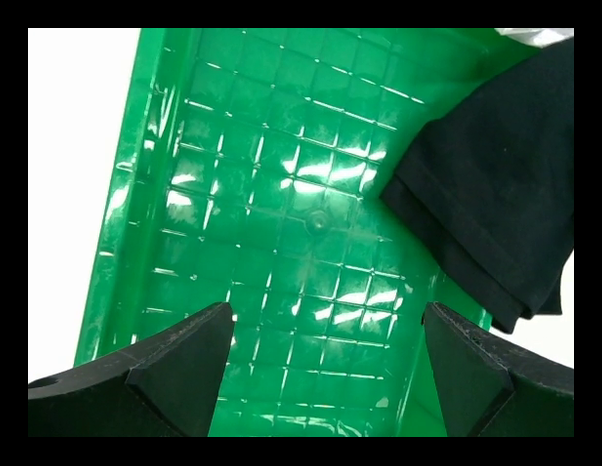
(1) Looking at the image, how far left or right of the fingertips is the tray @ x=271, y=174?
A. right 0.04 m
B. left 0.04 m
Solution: B. left 0.04 m
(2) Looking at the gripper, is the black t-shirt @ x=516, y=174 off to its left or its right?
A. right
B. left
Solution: A. right
